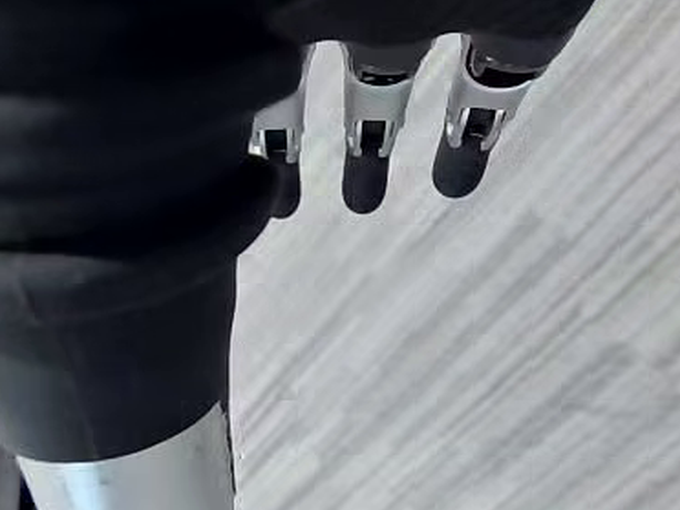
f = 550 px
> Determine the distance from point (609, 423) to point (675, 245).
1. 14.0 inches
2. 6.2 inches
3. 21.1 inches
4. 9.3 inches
4. 9.3 inches
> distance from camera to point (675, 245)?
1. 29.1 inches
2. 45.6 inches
1. 29.1 inches
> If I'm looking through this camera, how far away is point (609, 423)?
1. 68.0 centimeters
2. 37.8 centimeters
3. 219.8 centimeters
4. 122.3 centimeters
1. 68.0 centimeters
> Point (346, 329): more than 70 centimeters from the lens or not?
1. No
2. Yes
2. Yes
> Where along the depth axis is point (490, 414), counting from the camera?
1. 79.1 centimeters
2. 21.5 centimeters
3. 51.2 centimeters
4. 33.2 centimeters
1. 79.1 centimeters
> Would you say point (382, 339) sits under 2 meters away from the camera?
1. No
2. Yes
2. Yes
